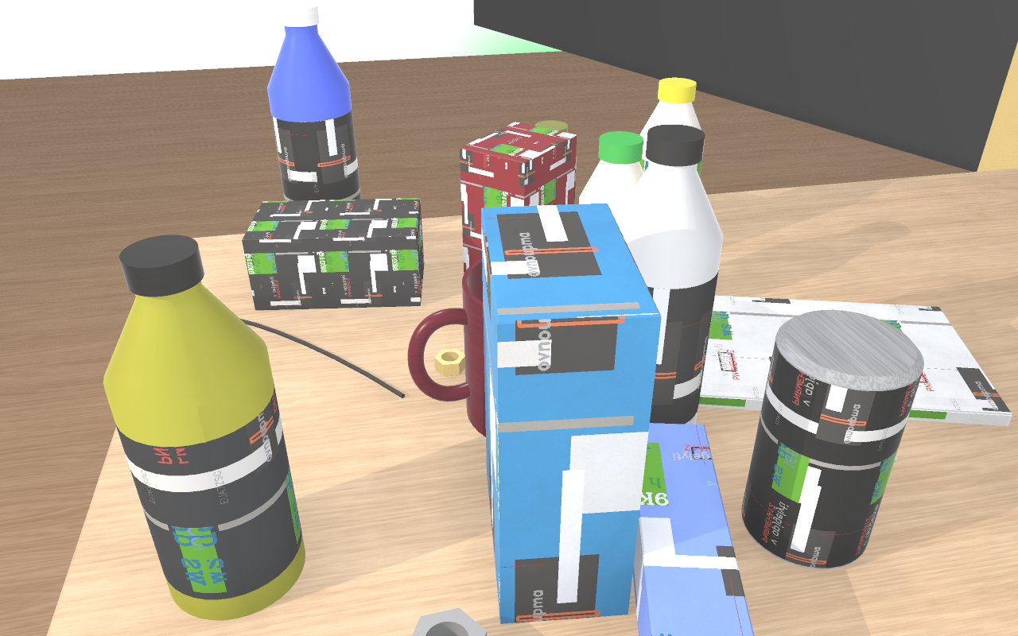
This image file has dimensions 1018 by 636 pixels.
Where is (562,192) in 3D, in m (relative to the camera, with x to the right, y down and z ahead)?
(0.044, -0.104, 0.670)

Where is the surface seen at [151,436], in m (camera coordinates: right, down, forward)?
(-0.148, 0.049, 0.335)

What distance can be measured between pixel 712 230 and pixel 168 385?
11.17 inches

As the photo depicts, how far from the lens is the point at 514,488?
0.346m

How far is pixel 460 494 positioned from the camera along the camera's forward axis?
468 millimetres

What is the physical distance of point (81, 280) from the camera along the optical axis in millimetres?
2477

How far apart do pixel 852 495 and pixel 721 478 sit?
0.323 feet

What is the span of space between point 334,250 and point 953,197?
2.093 ft

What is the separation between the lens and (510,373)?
0.314 metres

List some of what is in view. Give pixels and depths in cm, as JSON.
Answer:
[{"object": "bottle", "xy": [312, 114], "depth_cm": 65.7}]

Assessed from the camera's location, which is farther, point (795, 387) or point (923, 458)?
point (923, 458)

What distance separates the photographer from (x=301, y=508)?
0.458 meters

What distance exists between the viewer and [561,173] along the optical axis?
65.9cm

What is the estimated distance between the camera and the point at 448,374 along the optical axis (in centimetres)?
56.7

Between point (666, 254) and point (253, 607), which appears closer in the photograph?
point (253, 607)

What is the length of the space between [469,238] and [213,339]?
0.355m

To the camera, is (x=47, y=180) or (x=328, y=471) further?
(x=47, y=180)

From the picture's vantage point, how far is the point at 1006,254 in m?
0.728
